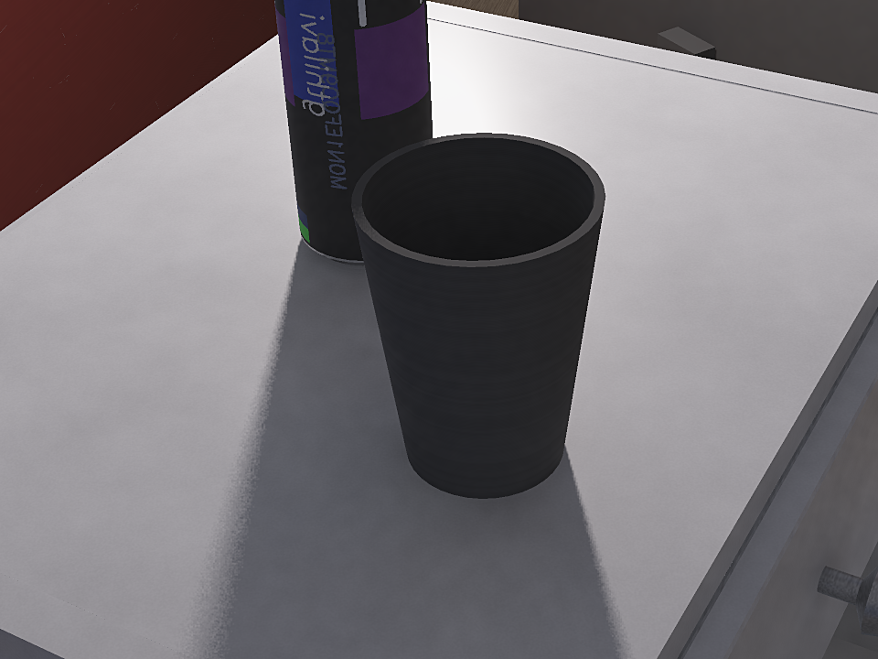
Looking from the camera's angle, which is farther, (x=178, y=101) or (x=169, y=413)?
(x=178, y=101)

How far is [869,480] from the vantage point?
1.937ft

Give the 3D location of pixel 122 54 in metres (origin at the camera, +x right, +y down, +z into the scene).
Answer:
(-0.364, -0.315, 1.765)

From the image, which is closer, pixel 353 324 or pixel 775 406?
pixel 775 406

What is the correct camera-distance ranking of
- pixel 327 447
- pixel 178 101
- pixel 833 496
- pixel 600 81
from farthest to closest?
1. pixel 178 101
2. pixel 600 81
3. pixel 833 496
4. pixel 327 447

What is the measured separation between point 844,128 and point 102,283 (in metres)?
0.312

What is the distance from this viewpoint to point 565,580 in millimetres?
444

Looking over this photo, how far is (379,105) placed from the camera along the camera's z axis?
53.6 cm

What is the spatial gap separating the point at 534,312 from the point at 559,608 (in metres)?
0.085

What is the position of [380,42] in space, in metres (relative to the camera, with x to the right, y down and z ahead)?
(-0.020, -0.097, 0.522)

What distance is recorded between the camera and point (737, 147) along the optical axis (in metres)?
0.638

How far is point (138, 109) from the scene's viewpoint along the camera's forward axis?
1825 millimetres

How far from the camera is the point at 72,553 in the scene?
46.2 centimetres

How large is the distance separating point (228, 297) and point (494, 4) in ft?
12.711

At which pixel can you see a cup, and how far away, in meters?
(485, 318), 0.422 meters

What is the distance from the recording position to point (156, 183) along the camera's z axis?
0.633m

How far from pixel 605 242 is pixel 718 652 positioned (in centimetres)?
19.0

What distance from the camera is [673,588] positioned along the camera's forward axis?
44.0 centimetres
